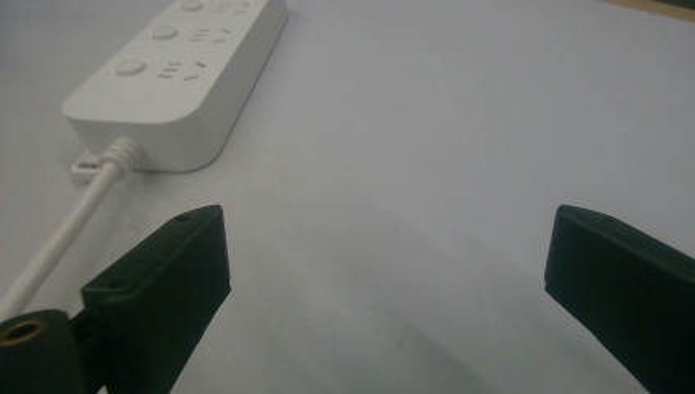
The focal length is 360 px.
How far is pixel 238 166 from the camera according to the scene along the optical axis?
18.6cm

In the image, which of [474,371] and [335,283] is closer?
[474,371]

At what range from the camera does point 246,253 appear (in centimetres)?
15.1

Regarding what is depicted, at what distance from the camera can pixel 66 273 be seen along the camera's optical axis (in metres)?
0.145

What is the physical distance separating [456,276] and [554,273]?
58 millimetres

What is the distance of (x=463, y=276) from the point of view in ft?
0.471

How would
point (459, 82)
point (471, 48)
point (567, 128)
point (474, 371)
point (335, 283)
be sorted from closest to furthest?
point (474, 371) → point (335, 283) → point (567, 128) → point (459, 82) → point (471, 48)

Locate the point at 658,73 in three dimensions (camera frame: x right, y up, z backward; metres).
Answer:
(0.219, 0.087, -0.249)

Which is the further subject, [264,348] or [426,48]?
[426,48]

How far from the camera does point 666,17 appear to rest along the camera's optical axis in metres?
0.308

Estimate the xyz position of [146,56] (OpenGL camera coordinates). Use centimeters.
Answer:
(-11.3, 7.9, -20.0)

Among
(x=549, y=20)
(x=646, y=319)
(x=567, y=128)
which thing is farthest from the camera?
(x=549, y=20)

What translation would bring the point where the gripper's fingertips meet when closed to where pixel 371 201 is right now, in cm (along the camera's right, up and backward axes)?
(0.3, 0.4, -5.8)

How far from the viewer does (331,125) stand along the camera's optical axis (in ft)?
0.684

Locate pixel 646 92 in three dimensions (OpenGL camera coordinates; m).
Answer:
(0.197, 0.068, -0.232)

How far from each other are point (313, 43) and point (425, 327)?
0.229 m

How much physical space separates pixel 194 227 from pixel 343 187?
0.103 m

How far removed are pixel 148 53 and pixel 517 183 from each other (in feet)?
0.704

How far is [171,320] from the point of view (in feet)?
0.219

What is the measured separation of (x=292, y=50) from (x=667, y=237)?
25.2cm

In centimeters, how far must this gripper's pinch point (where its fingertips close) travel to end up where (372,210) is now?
5.4

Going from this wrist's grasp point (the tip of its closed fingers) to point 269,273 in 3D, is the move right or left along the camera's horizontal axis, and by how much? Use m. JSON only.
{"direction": "left", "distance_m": 0.040}

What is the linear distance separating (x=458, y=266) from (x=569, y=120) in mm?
133

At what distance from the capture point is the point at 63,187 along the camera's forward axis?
0.580 feet

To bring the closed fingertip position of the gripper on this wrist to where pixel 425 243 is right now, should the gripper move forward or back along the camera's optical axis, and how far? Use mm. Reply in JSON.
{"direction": "forward", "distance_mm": 42}

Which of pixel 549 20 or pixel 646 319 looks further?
pixel 549 20

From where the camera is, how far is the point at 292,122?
21.1 cm
